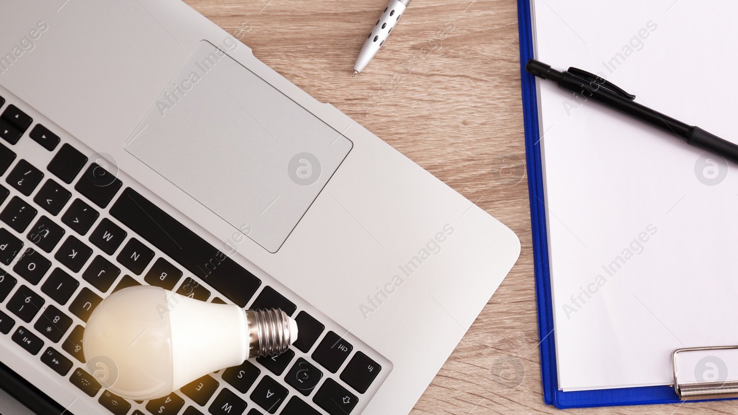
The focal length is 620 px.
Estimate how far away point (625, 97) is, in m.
0.37
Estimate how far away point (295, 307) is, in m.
0.34
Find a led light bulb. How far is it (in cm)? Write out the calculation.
Location: (174, 340)
Edges: (85, 348), (296, 329)
Apparent span = sqrt((296 - 85)^2 + (348 - 329)^2) = 212 px
True span: about 10.0 cm
Distance from the camera = focal length * true span / apparent span = 620 * 10.0 / 212 = 29.2 cm
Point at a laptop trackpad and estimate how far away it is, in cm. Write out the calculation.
Location: (238, 146)
Edges: (160, 95), (315, 196)
Apparent span = sqrt((315 - 160)^2 + (196 - 95)^2) = 185 px
True span: about 10.5 cm
Distance from the camera = focal length * true span / apparent span = 620 * 10.5 / 185 = 35.2 cm
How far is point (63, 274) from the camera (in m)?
0.34
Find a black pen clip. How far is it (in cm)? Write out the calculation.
Location: (601, 82)
Edges: (569, 67), (634, 98)
Apparent span = sqrt((634 - 569)^2 + (98 - 67)^2) = 72 px
True span: about 4.4 cm
Distance from the camera = focal length * true span / apparent span = 620 * 4.4 / 72 = 37.9 cm
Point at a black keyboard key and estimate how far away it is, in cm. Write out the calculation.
Location: (185, 246)
Edges: (118, 199), (253, 294)
Apparent span = sqrt((253 - 118)^2 + (294 - 199)^2) = 165 px
True span: about 9.1 cm
Distance from the camera = focal length * true span / apparent span = 620 * 9.1 / 165 = 34.2 cm
